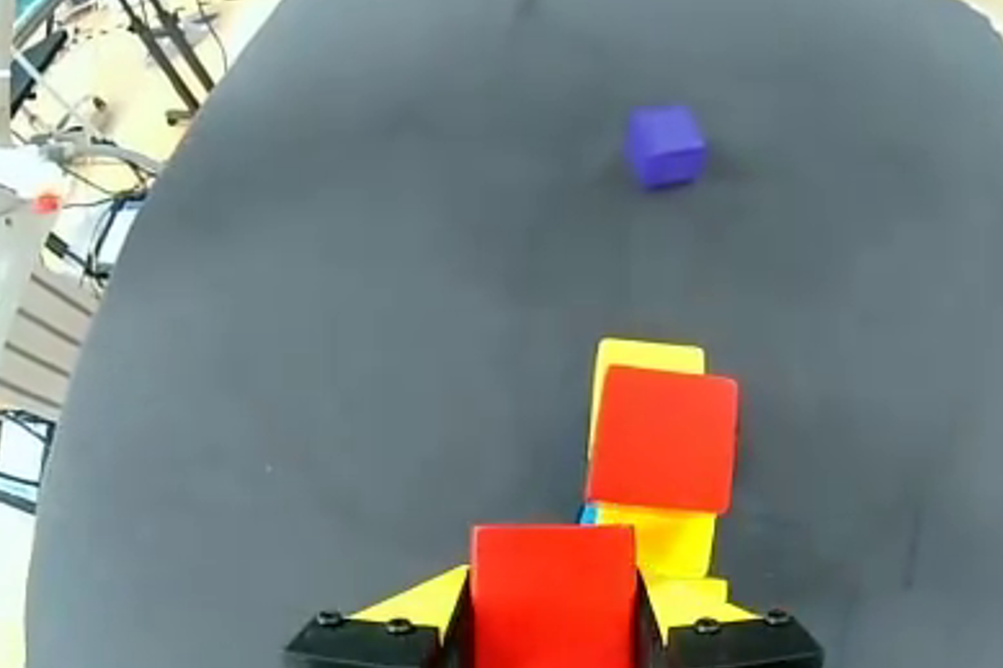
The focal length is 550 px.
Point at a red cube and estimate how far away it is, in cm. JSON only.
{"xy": [663, 447], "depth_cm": 11.2}
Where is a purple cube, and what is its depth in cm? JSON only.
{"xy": [663, 137], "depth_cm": 24.6}
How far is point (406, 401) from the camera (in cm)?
23.7
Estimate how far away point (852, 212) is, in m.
0.267
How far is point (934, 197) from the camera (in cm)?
27.2
